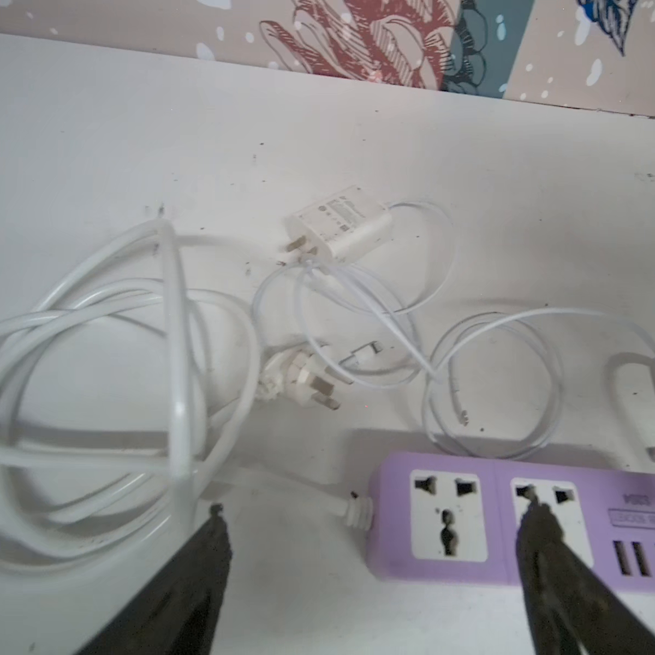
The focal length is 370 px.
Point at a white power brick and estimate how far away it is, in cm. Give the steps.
Pixel: (337, 228)
Opposite edges: (294, 251), (386, 207)
Apparent span = √((386 − 294)² + (251 − 207)²) = 102 px
Real span ≈ 7.3 cm
Distance from the camera = focal length × real span / apparent span = 370 × 7.3 / 102 = 26.5 cm
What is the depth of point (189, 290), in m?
0.238
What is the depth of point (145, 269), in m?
0.244
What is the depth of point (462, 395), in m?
0.231
